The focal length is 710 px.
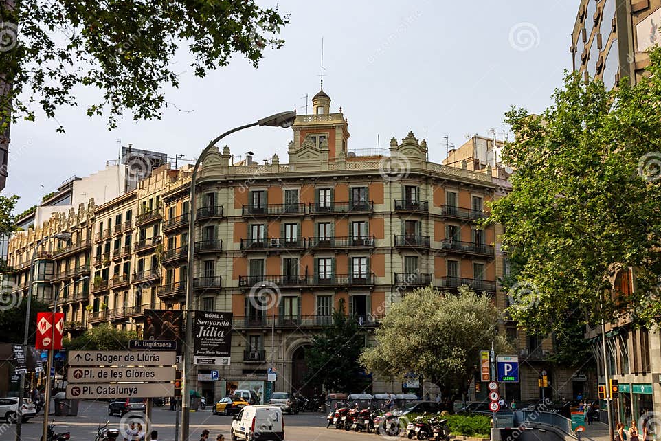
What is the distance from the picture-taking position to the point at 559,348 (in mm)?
59279

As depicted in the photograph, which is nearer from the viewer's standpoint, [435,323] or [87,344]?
[435,323]

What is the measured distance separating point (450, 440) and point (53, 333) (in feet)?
69.8

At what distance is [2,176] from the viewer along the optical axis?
23.2m

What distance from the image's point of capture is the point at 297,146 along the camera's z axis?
6176 cm

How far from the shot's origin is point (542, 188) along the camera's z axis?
1007 inches

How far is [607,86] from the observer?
40655 mm

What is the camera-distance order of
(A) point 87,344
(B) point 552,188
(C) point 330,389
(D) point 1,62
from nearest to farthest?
1. (D) point 1,62
2. (B) point 552,188
3. (C) point 330,389
4. (A) point 87,344

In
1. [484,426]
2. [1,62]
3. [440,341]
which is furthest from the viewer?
[440,341]

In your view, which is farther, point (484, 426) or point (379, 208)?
point (379, 208)

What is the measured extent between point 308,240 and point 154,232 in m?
18.4

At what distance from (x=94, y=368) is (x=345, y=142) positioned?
2054 inches

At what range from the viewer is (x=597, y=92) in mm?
26597

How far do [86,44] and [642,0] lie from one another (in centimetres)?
3190

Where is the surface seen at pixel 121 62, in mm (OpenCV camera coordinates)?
(-3857, -2930, 13127)

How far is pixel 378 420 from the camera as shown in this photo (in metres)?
35.6

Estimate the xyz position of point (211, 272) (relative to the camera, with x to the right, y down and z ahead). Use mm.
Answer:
(-10044, 4371, 59763)

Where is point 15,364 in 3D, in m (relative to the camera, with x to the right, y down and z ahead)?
(-19.16, 8.76, 43.12)

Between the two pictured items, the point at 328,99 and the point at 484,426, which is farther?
the point at 328,99

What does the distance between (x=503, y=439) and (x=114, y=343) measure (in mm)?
43621

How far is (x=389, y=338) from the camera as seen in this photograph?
41115 mm

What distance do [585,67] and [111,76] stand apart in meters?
42.6

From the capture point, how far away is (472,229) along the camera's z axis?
199 feet
